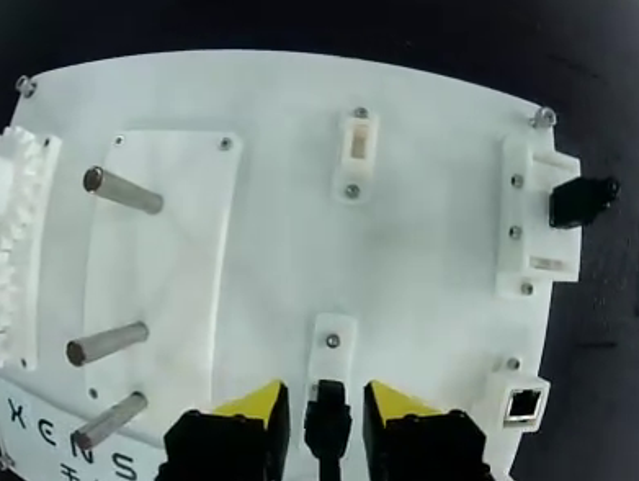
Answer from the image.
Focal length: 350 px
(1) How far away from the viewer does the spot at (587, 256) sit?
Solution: About 136 millimeters.
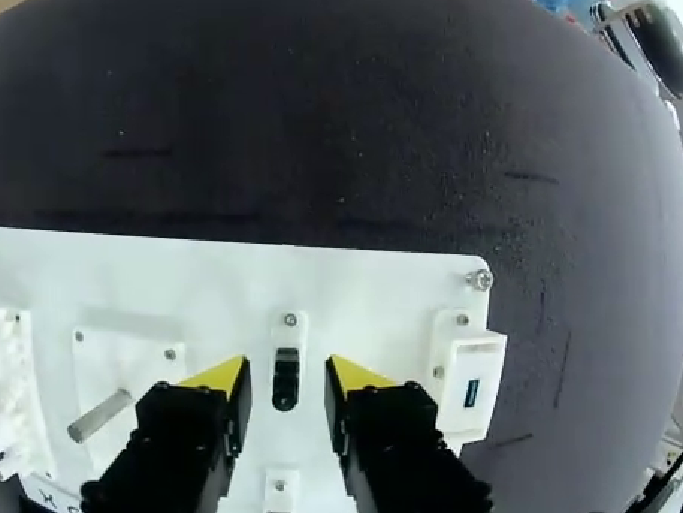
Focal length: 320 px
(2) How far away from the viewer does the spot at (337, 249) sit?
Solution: About 131 millimeters.
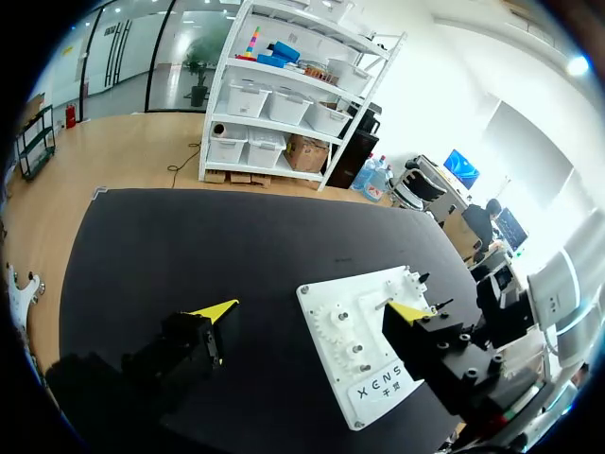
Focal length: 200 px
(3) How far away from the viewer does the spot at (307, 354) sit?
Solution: About 235 millimeters.
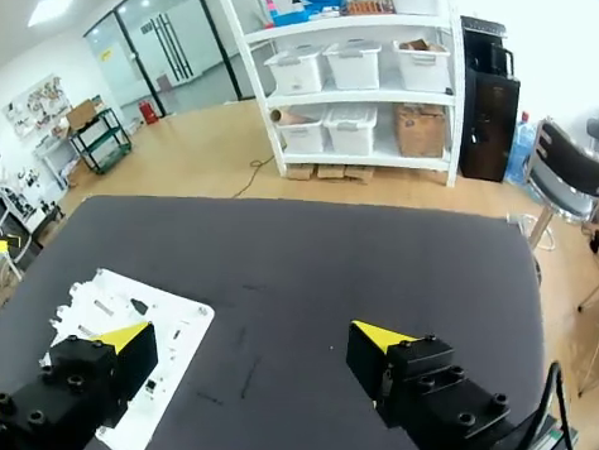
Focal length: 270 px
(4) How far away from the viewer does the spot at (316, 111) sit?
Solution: About 1498 millimeters.
